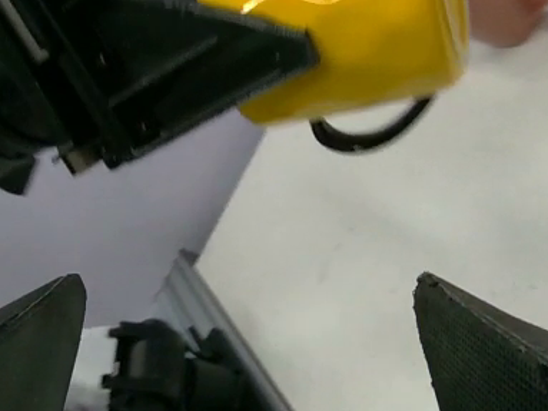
Between the surface at column 115, row 181 and the surface at column 113, row 37, which is at greater depth? -> Probably the surface at column 115, row 181.
Does the surface at column 92, row 161 lie farther from the camera than the surface at column 490, row 9? -> no
Give me the depth of the surface at column 160, row 361. -> 20.3 in, roughly.
Work out how far the surface at column 246, row 199 is from the camera's viewpoint. -> 29.7 in, roughly.
From where this photo was taken, how far away is the surface at column 188, row 3? -> It's roughly 7.7 in from the lens.
Between the surface at column 92, row 161 and the surface at column 160, row 361, what's the distance? -> Best guess: 13.5 in.
